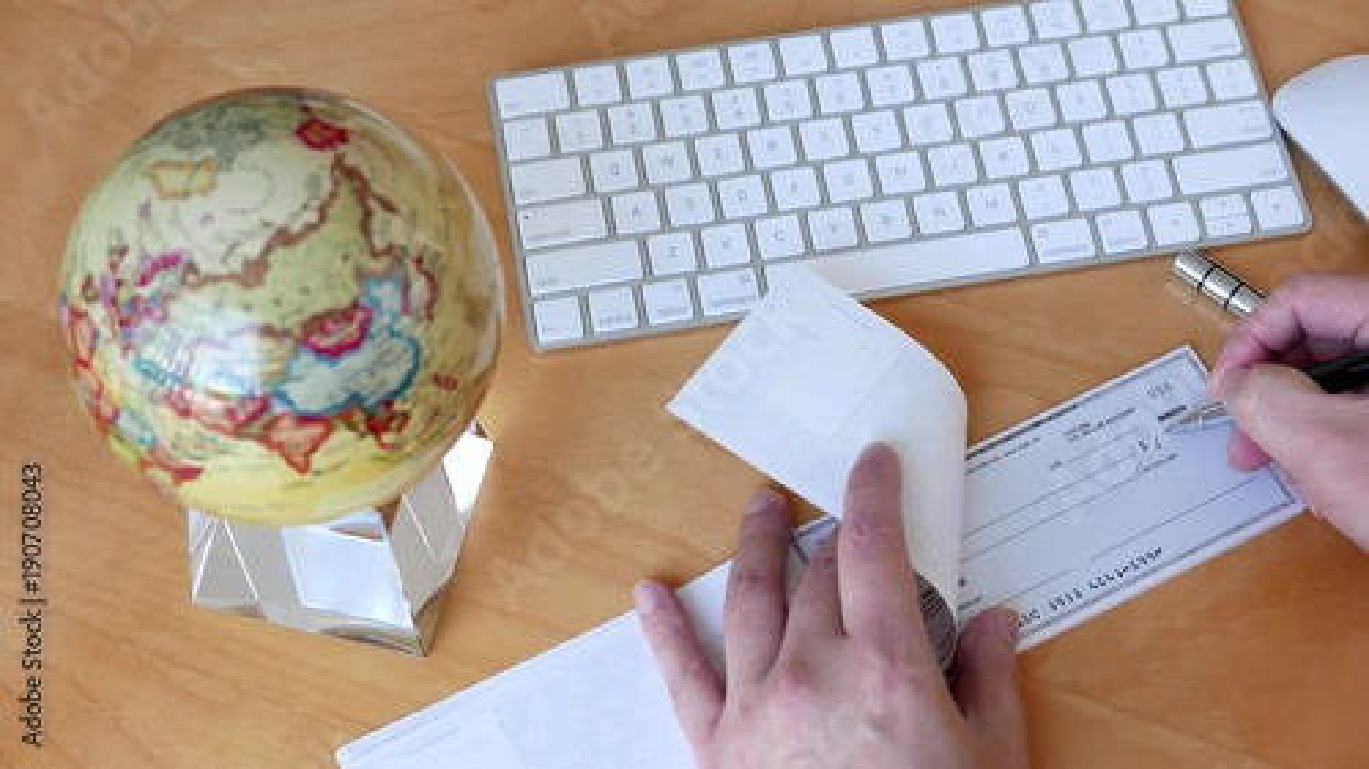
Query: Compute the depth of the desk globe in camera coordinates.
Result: 59.5 cm
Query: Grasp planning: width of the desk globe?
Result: 11.3 cm
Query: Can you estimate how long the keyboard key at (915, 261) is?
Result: 8.7 cm
